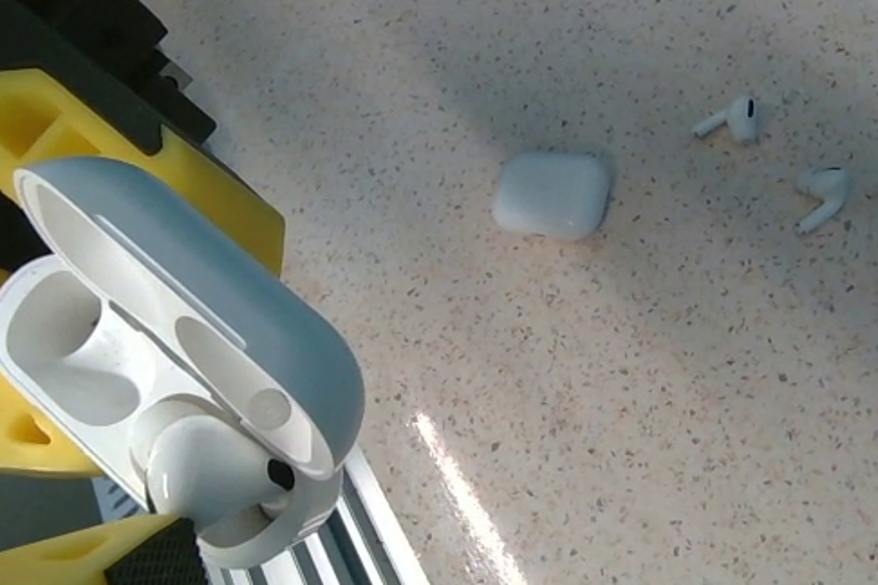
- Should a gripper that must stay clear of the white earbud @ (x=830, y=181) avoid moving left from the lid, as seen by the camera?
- no
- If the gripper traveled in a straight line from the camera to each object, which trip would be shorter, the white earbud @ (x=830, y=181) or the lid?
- the lid
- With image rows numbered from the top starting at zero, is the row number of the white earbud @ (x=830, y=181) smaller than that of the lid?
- yes
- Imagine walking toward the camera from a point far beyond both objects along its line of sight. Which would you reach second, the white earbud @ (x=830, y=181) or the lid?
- the lid
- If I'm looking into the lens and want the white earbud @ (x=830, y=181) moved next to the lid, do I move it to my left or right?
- right
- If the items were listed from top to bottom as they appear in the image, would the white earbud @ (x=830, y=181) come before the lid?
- yes
